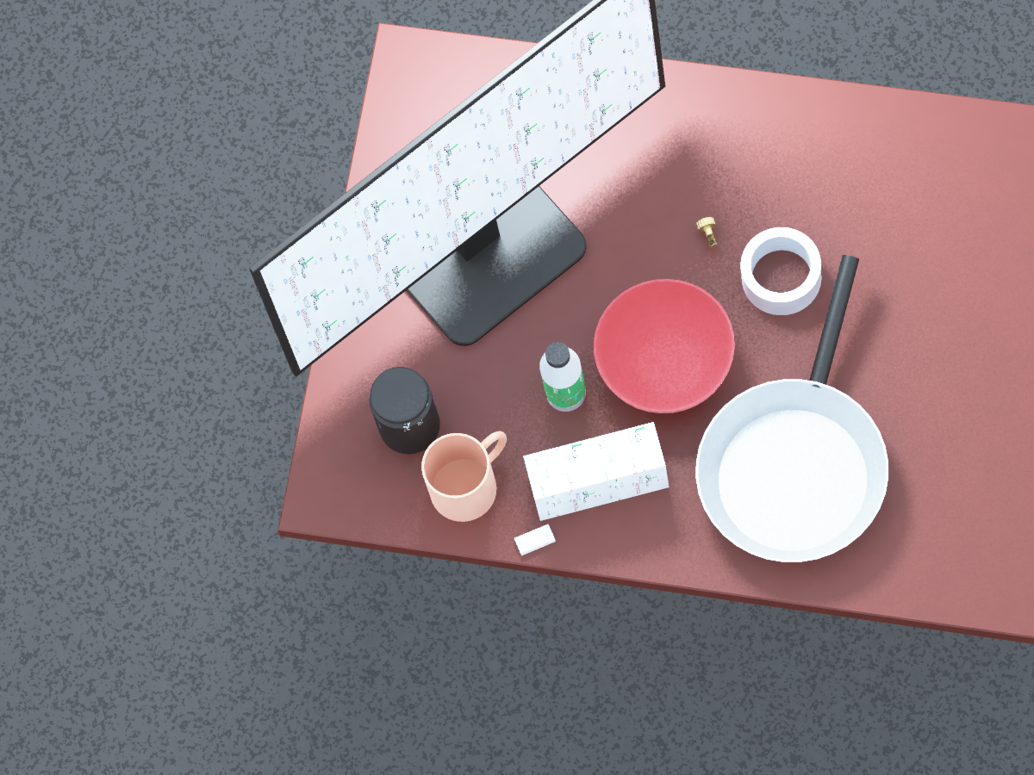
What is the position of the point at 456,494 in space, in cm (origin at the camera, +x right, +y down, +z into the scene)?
(-7.7, 13.5, 512.4)

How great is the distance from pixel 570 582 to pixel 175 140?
0.918 m

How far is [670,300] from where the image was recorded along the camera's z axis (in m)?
5.158

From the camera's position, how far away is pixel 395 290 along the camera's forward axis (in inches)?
200.64

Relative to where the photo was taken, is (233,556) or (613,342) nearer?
(613,342)

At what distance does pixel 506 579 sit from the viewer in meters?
5.806

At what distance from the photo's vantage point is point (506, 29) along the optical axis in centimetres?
608.6

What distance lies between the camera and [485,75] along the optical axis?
17.431 feet

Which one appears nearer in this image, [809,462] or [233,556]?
[809,462]

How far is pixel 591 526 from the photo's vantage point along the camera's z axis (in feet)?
16.730

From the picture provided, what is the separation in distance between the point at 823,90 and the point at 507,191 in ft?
1.529

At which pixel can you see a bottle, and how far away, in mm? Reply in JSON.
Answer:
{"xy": [563, 377], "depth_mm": 5044}

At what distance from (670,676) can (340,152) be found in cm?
94.8

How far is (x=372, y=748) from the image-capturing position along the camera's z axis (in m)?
5.741

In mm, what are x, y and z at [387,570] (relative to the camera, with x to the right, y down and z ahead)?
(-186, 263, 5825)

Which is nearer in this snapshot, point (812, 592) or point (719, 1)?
point (812, 592)

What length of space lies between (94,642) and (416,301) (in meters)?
0.912

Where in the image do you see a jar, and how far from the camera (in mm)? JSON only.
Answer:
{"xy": [404, 410], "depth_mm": 5034}

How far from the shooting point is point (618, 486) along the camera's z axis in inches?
198.92
